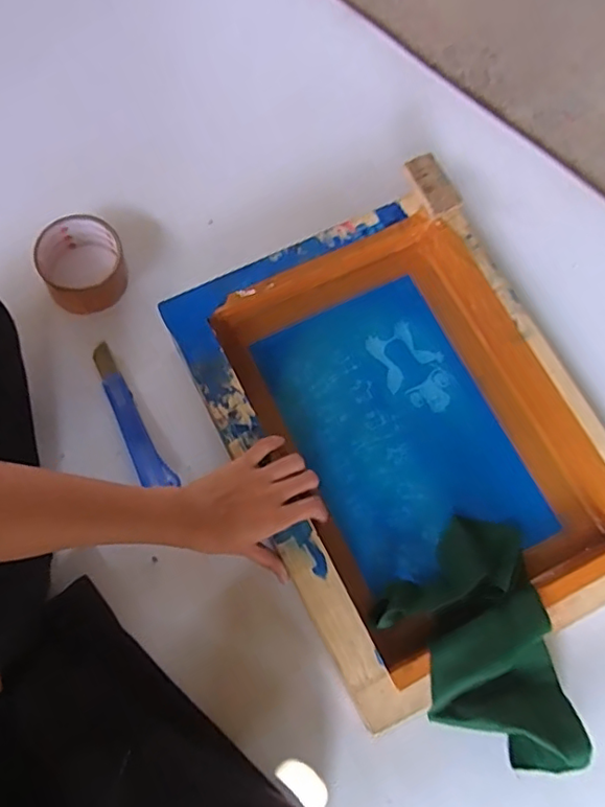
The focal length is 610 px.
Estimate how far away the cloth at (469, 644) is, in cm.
51.2
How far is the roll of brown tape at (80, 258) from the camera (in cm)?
60.7
